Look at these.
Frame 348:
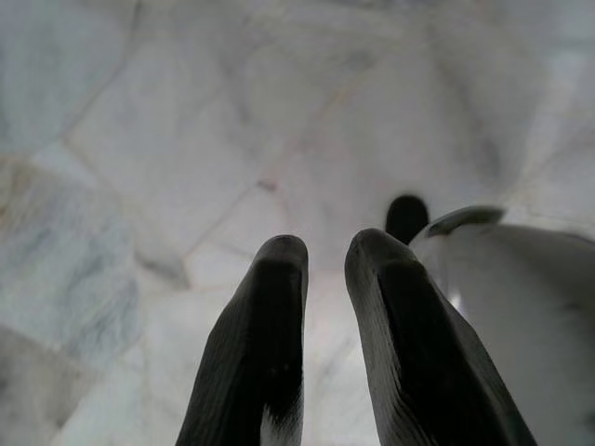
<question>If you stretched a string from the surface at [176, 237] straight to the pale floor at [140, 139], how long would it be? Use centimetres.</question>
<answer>18.6 cm</answer>
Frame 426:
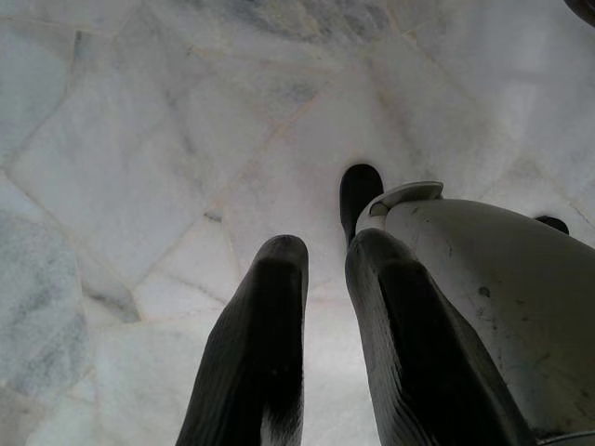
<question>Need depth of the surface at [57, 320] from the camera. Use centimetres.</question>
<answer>69.5 cm</answer>
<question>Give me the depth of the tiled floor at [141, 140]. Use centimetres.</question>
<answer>64.8 cm</answer>
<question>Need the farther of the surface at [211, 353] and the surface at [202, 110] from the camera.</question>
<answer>the surface at [202, 110]</answer>
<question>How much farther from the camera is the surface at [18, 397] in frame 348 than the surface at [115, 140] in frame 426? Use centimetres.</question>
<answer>13.0 cm</answer>
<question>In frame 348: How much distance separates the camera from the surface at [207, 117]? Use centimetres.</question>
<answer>65.2 cm</answer>
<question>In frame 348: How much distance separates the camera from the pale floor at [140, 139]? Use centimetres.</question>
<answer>67.4 cm</answer>
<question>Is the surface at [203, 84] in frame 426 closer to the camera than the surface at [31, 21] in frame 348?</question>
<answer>yes</answer>
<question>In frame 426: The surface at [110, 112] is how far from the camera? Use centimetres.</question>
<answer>64.7 cm</answer>
